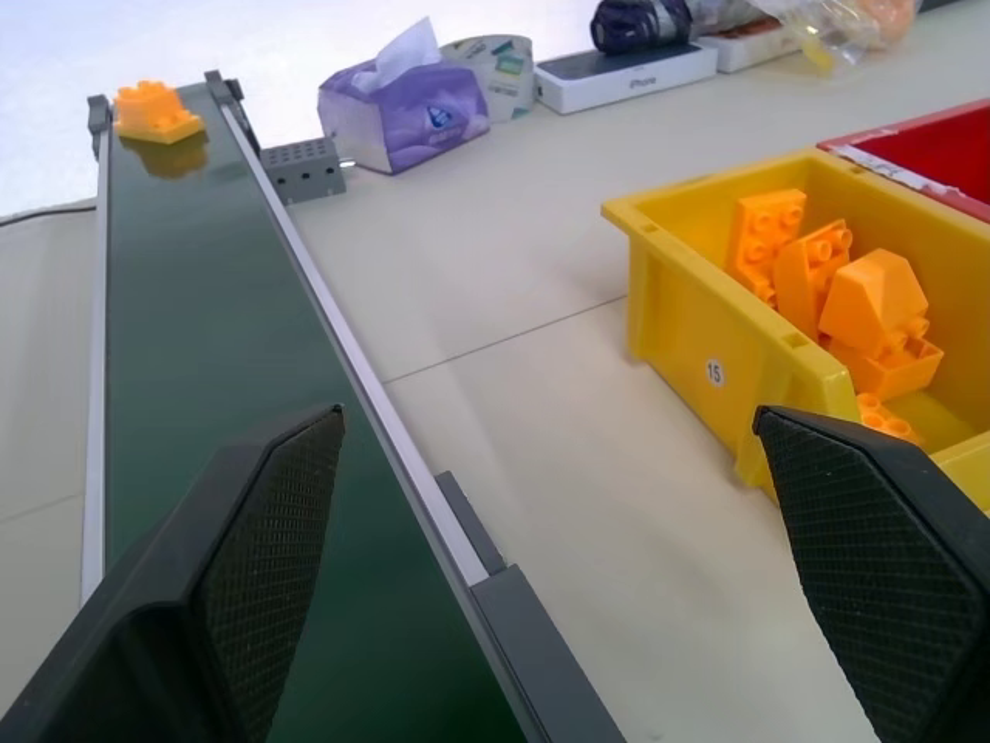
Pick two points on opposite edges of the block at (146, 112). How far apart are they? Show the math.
Real size ≈ 6.1 cm
Endpoints: (115, 112), (191, 112)
Size in the image = 191 - 115 = 76 px
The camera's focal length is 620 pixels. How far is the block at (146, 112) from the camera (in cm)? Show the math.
Depth = focal length * real size / size in the image = 620 * 6.1 / 76 = 49.8 cm
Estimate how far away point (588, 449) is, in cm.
27.9
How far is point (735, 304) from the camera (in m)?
0.214
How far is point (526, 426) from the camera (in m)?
0.294
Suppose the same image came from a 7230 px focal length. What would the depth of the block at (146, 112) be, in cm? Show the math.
Depth = focal length * real size / size in the image = 7230 * 6.1 / 76 = 580.3 cm
